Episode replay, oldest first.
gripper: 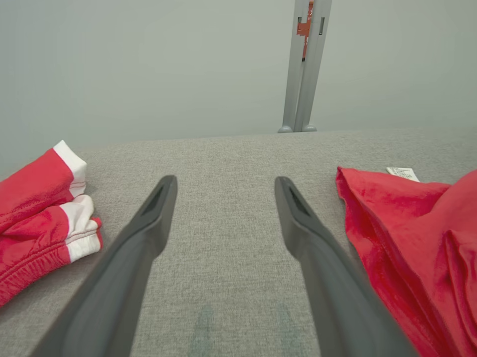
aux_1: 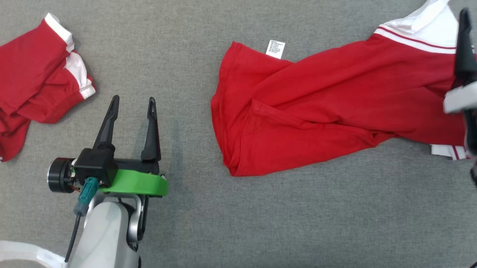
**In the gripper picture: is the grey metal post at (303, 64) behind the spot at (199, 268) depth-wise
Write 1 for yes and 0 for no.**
1

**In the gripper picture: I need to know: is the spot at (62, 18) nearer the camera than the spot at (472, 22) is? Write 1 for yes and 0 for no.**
1

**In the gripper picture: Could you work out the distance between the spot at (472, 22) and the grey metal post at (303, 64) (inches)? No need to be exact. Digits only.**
16

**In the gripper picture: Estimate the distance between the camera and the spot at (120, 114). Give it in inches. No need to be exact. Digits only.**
24

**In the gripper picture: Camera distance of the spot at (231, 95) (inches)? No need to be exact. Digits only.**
24

